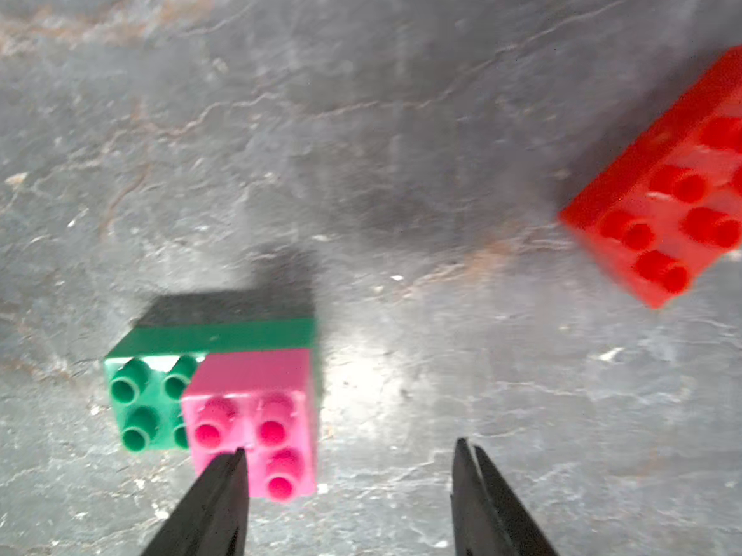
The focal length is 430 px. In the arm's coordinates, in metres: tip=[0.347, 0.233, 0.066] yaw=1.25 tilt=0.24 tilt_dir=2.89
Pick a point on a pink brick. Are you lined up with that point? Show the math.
Pink brick: pixel (248, 399)
Spot straight below the gripper: (349, 362)
Offset right in the image ≈ -0.027 m
Offset up in the image ≈ 0.008 m (as if seen from straight overhead; perspective puts the point's pixel below the landing spot)
Image right, in the arm's axes = (cos(yaw), sin(yaw)) = (cos(1.25), sin(1.25)) = (0.315, 0.949)
Image up, in the arm's axes = (-sin(yaw), cos(yaw)) = (-0.949, 0.315)
Move = offset right × image right + offset up × image up = -0.027 × (0.315, 0.949) + 0.008 × (-0.949, 0.315) = (-0.016, -0.023) m
Goal = tip + move = (0.347, 0.233) + (-0.016, -0.023) = (0.331, 0.210) m
Distance to move = √((-0.016)² + (-0.023)²) = 0.028 m
Lined up (within 0.02 m)? 0.028 ≥ 0.02, so no
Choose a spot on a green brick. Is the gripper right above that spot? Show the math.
Green brick: pixel (151, 365)
Spot straight below the gripper: (349, 362)
Offset right in the image ≈ -0.061 m
Offset up in the image ≈ 0.007 m
Image right, in the arm's axes = (cos(yaw), sin(yaw)) = (cos(1.25), sin(1.25)) = (0.315, 0.949)
Image up, in the arm's axes = (-sin(yaw), cos(yaw)) = (-0.949, 0.315)
Move = offset right × image right + offset up × image up = -0.061 × (0.315, 0.949) + 0.007 × (-0.949, 0.315) = (-0.026, -0.056) m
Goal = tip + move = (0.347, 0.233) + (-0.026, -0.056) = (0.321, 0.177) m
Distance to move = √((-0.026)² + (-0.056)²) = 0.062 m
Lined up (within 0.02 m)? 0.062 ≥ 0.02, so no
